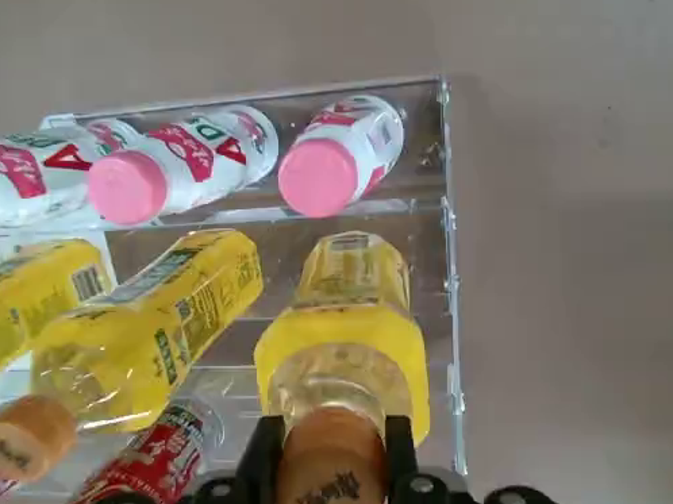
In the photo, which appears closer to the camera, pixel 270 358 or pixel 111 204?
pixel 270 358

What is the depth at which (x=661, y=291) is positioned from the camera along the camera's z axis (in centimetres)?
44.2

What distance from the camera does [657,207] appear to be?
0.421 meters

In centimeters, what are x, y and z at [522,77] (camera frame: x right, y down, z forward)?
(14.9, -14.0, 41.2)

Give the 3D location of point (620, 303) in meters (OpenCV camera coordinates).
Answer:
(0.255, 0.046, 0.453)

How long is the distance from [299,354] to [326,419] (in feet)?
0.121

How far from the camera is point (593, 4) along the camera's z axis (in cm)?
38.6

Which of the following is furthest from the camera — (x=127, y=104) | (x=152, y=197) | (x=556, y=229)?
(x=127, y=104)

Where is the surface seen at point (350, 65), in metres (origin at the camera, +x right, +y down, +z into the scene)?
(0.012, -0.155, 0.436)

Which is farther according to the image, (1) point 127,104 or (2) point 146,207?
(1) point 127,104

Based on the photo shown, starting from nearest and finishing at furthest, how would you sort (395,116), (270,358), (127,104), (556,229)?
(270,358) → (395,116) → (556,229) → (127,104)

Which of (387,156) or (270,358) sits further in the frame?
(387,156)

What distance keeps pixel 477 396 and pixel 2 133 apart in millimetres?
532

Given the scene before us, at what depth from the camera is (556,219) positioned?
442 millimetres

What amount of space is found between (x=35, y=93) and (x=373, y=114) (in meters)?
0.346

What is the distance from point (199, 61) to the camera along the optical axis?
0.461 m

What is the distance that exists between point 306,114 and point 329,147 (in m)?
0.201

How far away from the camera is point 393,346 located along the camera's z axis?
17.8 cm

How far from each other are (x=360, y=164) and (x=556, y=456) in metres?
0.407

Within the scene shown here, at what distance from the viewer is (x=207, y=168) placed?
33.5cm

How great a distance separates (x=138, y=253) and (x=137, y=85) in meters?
0.153

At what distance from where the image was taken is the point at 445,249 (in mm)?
464

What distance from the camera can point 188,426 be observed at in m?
0.316
